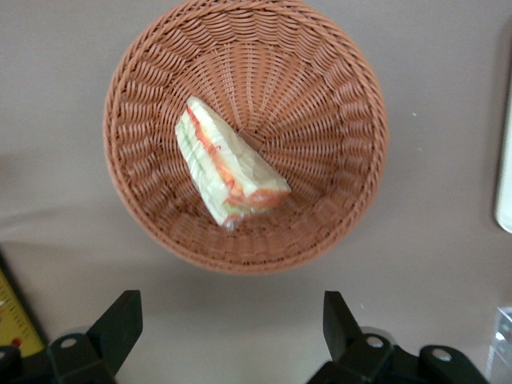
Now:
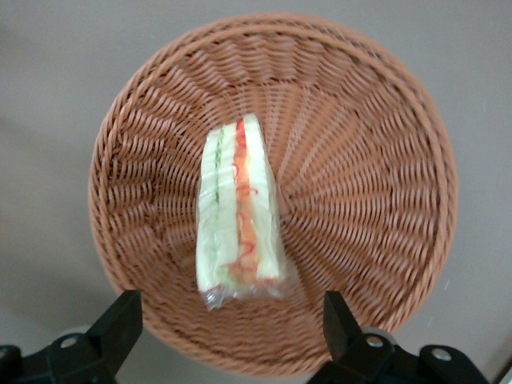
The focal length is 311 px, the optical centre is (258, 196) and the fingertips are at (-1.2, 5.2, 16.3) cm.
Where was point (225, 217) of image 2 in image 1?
[210, 174]
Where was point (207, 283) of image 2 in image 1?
[221, 218]
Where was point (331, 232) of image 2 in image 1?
[301, 153]
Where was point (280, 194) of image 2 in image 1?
[247, 134]
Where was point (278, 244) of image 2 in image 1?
[258, 169]
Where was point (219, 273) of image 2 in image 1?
[224, 208]
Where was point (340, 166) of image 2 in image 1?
[292, 97]
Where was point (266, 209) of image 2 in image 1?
[230, 154]
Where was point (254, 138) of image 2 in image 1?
[201, 113]
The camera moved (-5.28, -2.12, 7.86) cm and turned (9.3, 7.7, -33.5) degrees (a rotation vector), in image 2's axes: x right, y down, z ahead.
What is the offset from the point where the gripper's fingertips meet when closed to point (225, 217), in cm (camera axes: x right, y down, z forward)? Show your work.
Same point in image 1: (210, 174)
Lens distortion: small
With the camera's turn undone = (210, 174) rotated by (-9.3, -7.7, 33.5) degrees = (175, 186)
Parallax in x = 175 - 225 = -50 px
Pixels from centre = 175 - 258 = -83 px
Depth = (focal length · move right - pixels from centre · move ahead) / parallax = (311 · (-5.28) - (-83) · 7.86) / (-50) = (-1642.08 - (-652.38)) / (-50) = -989.7 / (-50) = 19.8 cm
Right of the camera = (x - centre x) · depth / focal length = (225 - 258) · 19.8 / 311 = -2.1 cm
Down from the camera = (y - centre y) · depth / focal length = (217 - 196) · 19.8 / 311 = 1.3 cm
Offset = (right, down, depth) - fingertips = (-2.1, 1.3, 19.8) - (-1.2, 5.2, 16.3) = (-0.9, -3.9, 3.5) cm
Between the fingers? no
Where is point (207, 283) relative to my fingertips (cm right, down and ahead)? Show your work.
Same point in image 1: (221, 218)
Lens distortion: small
With the camera's turn undone = (221, 218) rotated by (-9.3, -7.7, 33.5) degrees = (158, 230)
Parallax in y = 230 - 283 = -53 px
Pixels from centre = 230 - 196 = 34 px
Depth = (focal length · move down - pixels from centre · move ahead) / parallax = (311 · (-2.12) - 34 · 7.86) / (-53) = (-659.32 - 267.24) / (-53) = -926.56 / (-53) = 17.5 cm
Right of the camera = (x - centre x) · depth / focal length = (207 - 258) · 17.5 / 311 = -2.9 cm
Down from the camera = (y - centre y) · depth / focal length = (283 - 196) · 17.5 / 311 = 4.9 cm
Offset = (right, down, depth) - fingertips = (-2.9, 4.9, 17.5) - (-1.2, 5.2, 16.3) = (-1.7, -0.3, 1.2) cm
Between the fingers? maybe
